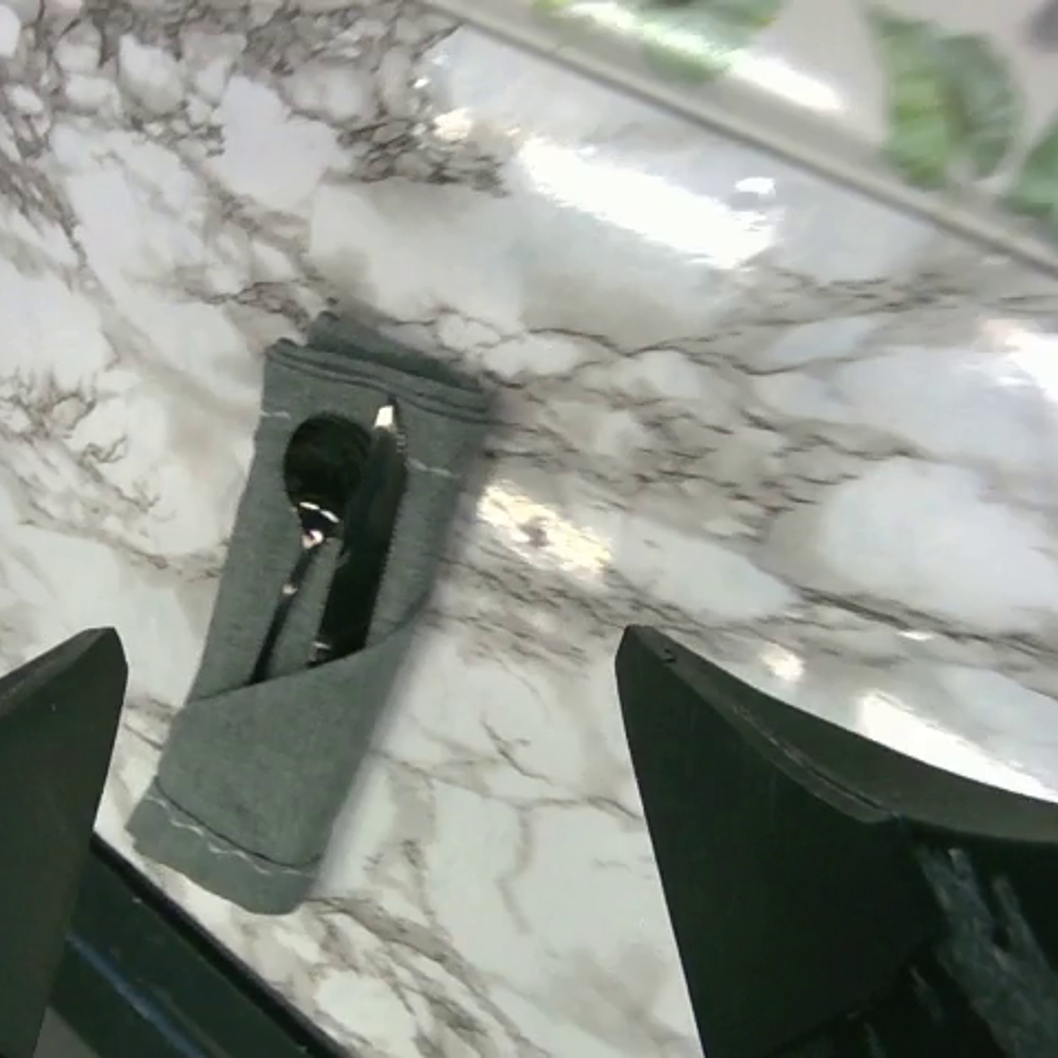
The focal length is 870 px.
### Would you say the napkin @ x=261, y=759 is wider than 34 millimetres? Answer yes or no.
Yes

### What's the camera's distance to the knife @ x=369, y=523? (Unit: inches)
Approximately 12.5 inches

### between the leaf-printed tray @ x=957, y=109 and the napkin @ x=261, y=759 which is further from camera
The napkin

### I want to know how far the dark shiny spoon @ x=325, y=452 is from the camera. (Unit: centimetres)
Approximately 31.5 centimetres

